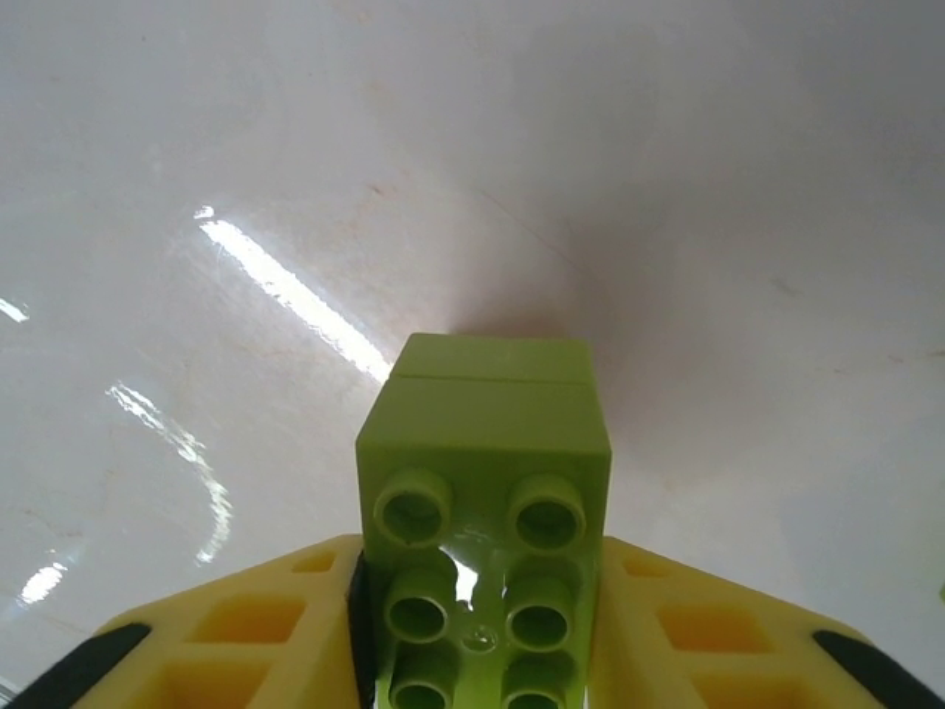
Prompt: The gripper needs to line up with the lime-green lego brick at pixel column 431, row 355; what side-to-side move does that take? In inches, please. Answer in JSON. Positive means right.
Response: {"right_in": -0.3}

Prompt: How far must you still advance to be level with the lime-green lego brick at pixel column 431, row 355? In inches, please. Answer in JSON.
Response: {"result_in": 0.8}

